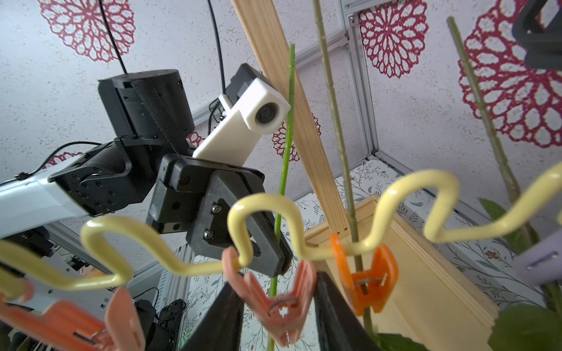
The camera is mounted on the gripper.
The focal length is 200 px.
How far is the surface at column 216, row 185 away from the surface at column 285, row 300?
8.7 centimeters.
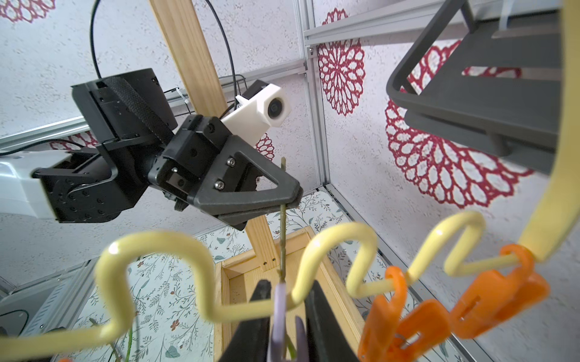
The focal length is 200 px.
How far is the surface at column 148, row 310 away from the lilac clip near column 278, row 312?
56.1 centimeters.
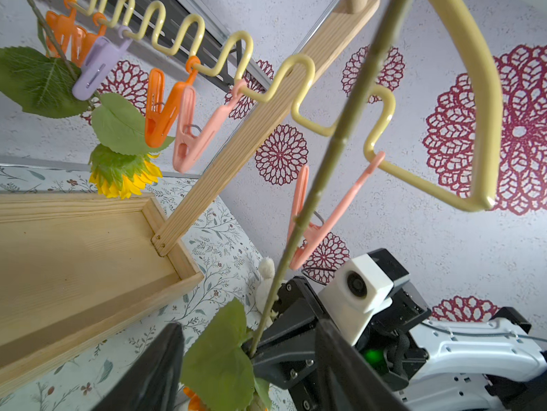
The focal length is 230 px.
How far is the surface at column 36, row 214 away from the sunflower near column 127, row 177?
23.4 centimeters.
